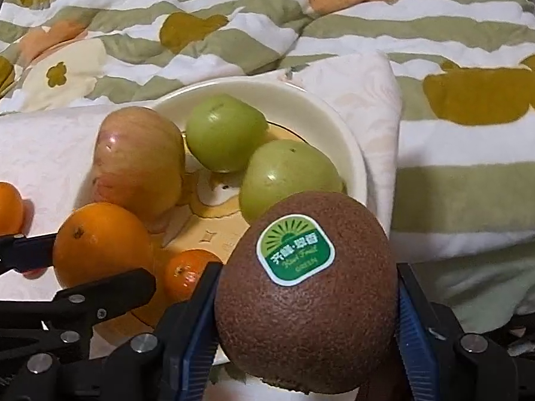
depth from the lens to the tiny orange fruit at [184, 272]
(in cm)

17.4 centimeters

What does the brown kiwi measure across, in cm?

4.8 centimeters

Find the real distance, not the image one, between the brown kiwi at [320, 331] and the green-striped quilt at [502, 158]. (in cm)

34.4 centimeters

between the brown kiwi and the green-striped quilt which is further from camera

the green-striped quilt

